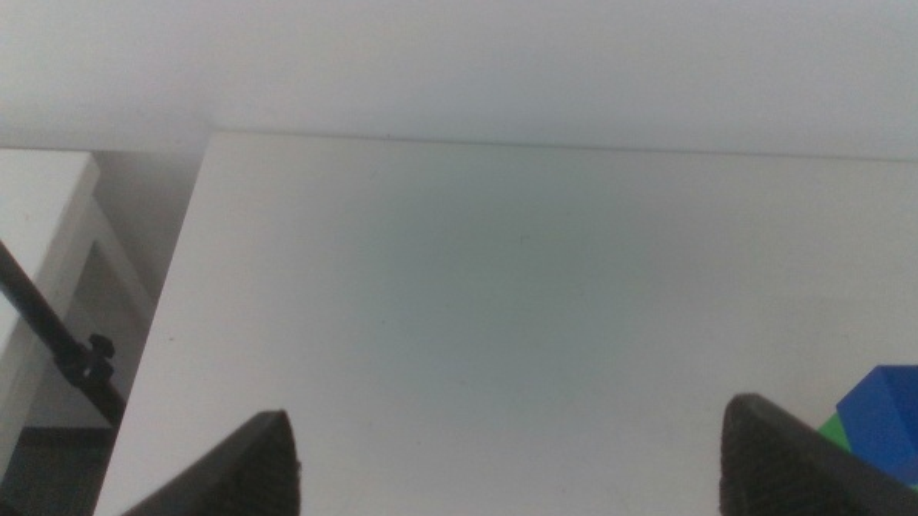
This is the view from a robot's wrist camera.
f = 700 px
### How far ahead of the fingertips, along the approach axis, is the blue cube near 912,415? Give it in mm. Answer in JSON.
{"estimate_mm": 222}

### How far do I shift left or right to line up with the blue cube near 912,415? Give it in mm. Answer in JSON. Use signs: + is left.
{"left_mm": -220}

